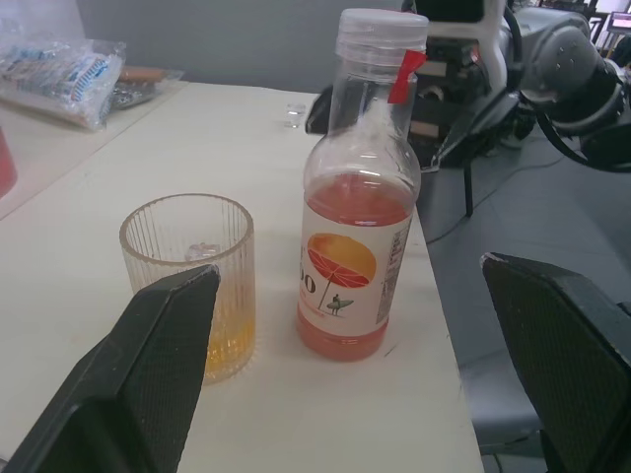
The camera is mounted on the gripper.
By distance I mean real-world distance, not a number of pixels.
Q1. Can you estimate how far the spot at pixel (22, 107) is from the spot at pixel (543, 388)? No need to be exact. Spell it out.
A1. seven hundred five millimetres

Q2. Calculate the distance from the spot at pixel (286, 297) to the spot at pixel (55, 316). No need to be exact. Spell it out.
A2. one hundred sixty-one millimetres

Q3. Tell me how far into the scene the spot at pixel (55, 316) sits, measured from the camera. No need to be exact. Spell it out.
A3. two hundred sixty-six millimetres

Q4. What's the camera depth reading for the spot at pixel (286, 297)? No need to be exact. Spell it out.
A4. two hundred ninety-five millimetres

